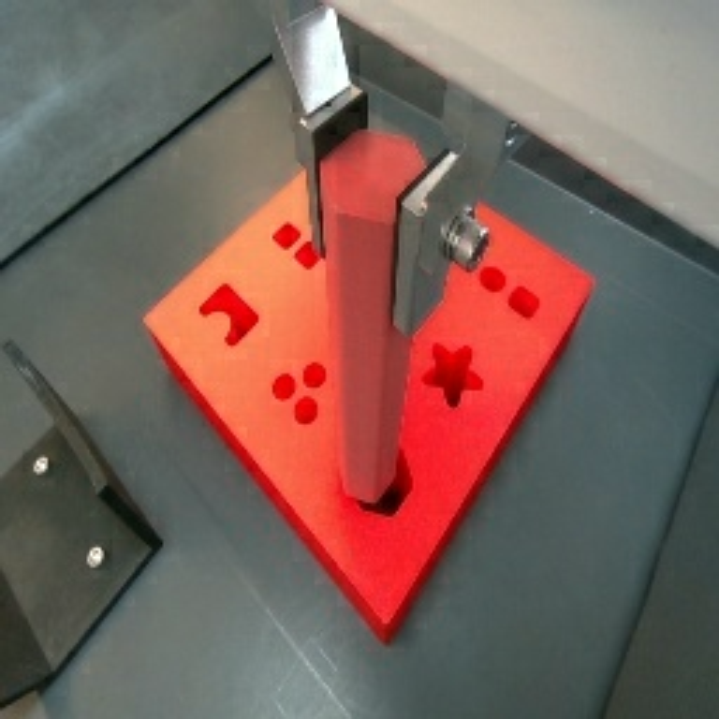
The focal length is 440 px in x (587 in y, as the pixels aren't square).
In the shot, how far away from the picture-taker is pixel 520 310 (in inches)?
12.49

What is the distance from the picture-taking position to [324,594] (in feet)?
0.890

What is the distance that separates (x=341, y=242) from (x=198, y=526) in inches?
8.92

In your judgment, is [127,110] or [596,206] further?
[127,110]

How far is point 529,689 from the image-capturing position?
243 millimetres

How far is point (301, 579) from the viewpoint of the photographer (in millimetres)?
276

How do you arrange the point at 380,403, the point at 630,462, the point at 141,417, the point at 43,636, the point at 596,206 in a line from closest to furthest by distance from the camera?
the point at 380,403 → the point at 43,636 → the point at 630,462 → the point at 141,417 → the point at 596,206

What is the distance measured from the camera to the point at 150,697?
0.251m

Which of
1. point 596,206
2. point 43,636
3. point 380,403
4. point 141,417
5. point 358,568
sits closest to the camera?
point 380,403

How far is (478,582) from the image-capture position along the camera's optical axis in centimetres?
27.0

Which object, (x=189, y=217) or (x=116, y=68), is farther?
(x=116, y=68)

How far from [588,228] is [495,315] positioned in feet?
0.555

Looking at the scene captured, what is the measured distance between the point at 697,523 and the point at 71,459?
0.414 m

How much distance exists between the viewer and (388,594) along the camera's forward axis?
22.4 cm

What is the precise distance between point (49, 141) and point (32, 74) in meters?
0.049

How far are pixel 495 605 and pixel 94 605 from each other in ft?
0.811

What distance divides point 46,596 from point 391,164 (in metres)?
0.295

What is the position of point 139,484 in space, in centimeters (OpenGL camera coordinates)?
(-15.1, -6.7, -31.0)

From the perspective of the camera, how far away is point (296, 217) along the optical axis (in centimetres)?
35.2

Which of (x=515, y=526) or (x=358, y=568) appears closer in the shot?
(x=358, y=568)

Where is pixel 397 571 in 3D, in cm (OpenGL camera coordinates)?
(2.4, -8.3, -22.8)

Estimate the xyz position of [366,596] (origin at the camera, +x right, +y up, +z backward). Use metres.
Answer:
(0.008, -0.092, -0.225)

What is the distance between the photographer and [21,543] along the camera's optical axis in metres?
0.289
